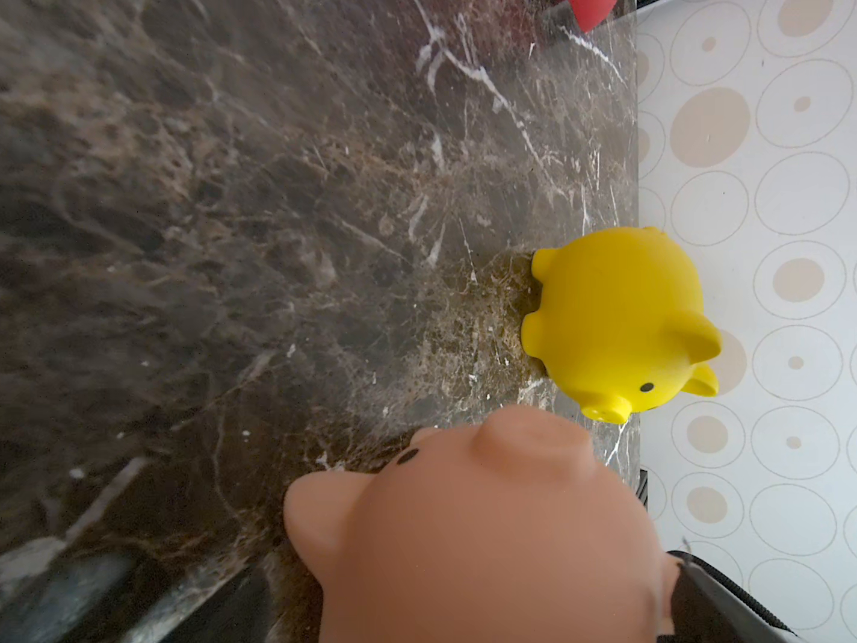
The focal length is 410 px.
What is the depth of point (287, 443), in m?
0.125
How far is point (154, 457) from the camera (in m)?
0.096
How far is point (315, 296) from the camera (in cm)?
13.3
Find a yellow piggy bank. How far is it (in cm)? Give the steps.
Position in the image: (623, 339)
Endpoints: (589, 234), (642, 411)
Span in the image = √((642 − 589)² + (411 − 234)²) = 185 px
Actual span ≈ 10.7 cm
Distance = focal length × actual span / span in the image = 410 × 10.7 / 185 = 23.7 cm
